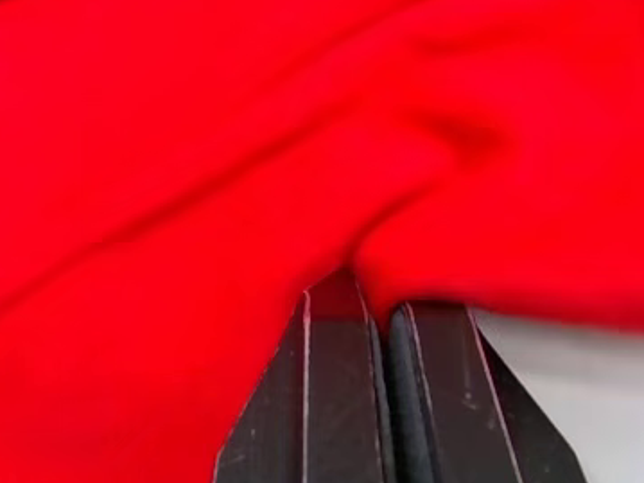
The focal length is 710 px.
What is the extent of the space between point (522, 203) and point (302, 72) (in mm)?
38

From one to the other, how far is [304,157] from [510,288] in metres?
0.034

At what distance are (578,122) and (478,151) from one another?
13mm

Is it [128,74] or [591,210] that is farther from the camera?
[128,74]

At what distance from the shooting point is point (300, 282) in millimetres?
93

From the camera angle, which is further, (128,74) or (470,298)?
(128,74)

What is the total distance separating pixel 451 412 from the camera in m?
0.064

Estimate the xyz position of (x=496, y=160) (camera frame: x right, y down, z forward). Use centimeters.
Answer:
(2.1, -1.0, 8.6)

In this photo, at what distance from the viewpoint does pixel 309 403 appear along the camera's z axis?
0.214 ft

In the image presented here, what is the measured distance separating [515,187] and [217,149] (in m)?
0.043

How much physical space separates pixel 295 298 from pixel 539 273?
32 mm

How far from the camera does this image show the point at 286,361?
0.228 feet

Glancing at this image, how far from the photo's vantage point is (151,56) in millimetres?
111

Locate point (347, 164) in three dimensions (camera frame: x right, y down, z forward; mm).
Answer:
(3, -10, 95)

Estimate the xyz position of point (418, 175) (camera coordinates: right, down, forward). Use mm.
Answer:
(12, -9, 89)

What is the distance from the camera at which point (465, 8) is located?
0.092 metres

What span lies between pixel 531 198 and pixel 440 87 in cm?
2.0

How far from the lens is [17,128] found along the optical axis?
0.381 feet

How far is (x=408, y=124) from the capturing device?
0.092 metres

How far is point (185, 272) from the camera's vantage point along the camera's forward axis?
10.1cm
